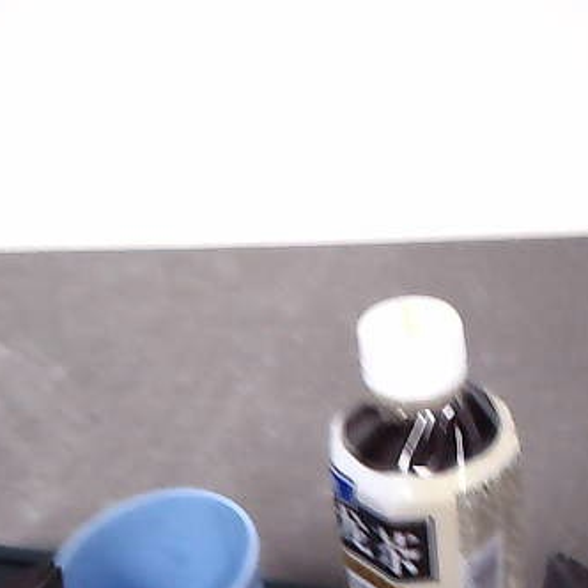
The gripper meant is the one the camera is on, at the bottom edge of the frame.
> Am I, at my fingertips, closer than 2 in to the dark tea bottle seen at [431, 557]?
no
